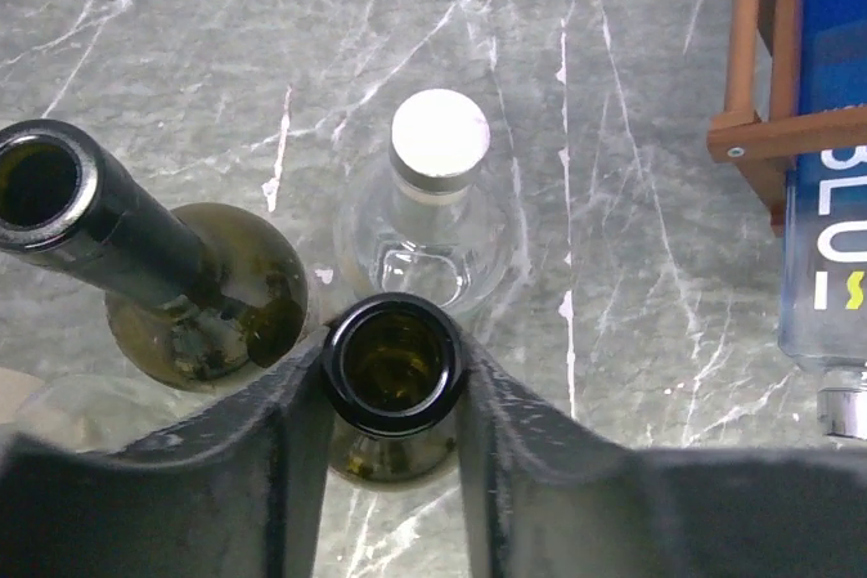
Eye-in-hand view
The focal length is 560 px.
**Trimming the picture strip by strip from its top, does the silver cap at x=865, y=416 survive longer than the blue bottle at x=865, y=269?**
yes

**Tapping the blue bottle at x=865, y=269 on its right edge sends it which way, toward the centre or away from the centre of the image?**
toward the centre

